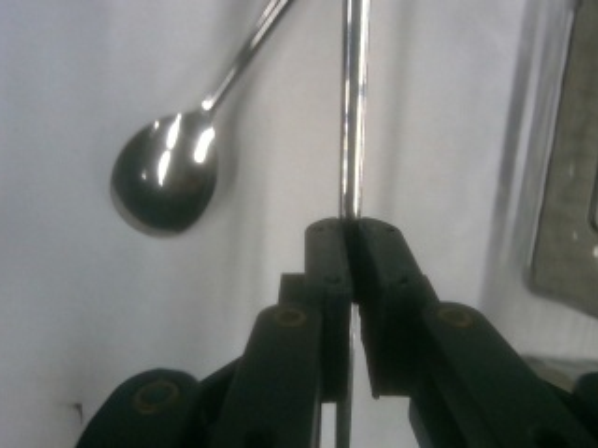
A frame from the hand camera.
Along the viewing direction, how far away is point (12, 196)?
Roughly 15.6 centimeters.
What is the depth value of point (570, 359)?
Roughly 20.8 centimeters.
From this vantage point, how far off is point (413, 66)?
Roughly 17.5 centimeters.
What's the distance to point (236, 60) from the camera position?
Roughly 16.3 centimeters.
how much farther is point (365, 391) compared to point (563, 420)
Roughly 14.5 centimeters.
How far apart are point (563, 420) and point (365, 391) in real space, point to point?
Roughly 15.5 centimeters.
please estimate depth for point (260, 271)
Roughly 17.5 centimeters.
